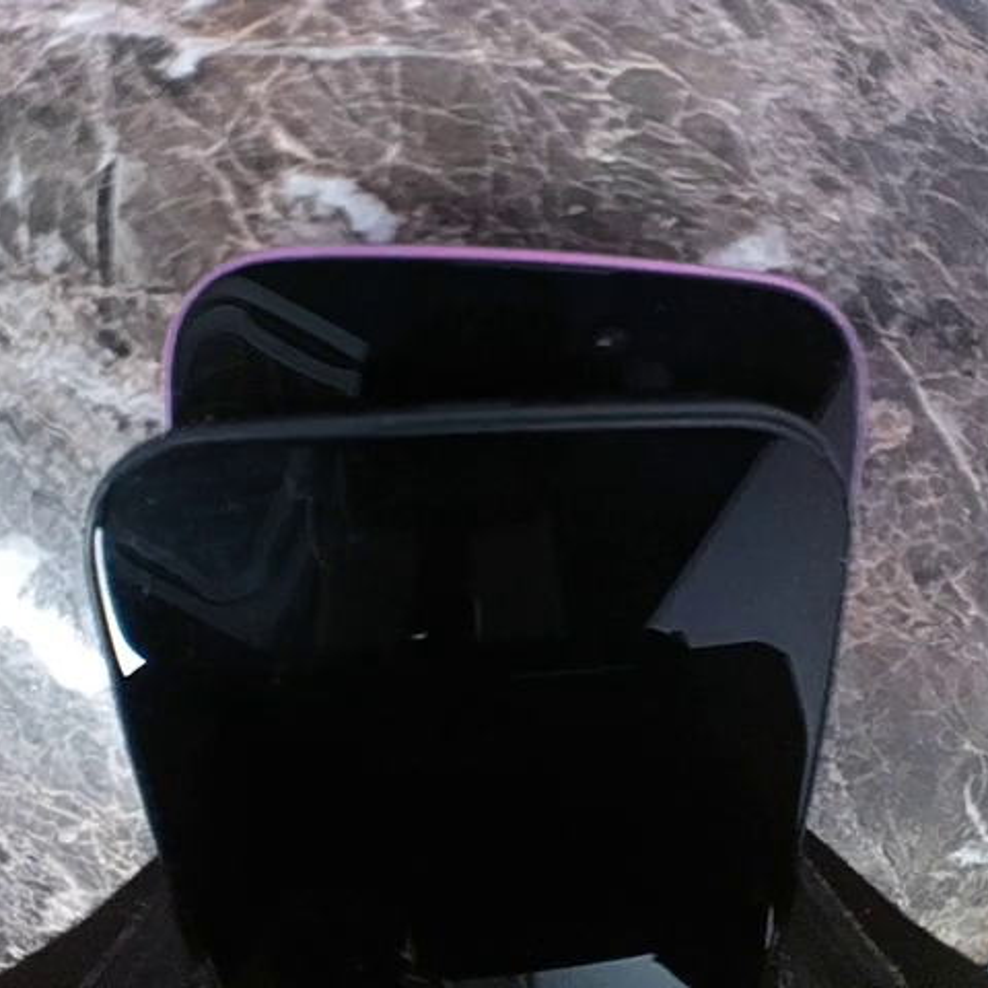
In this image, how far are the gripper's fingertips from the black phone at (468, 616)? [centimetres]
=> 4.3 cm
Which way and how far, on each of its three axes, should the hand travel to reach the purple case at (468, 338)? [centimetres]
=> 0.3 cm left, 6.9 cm up, 1.9 cm forward
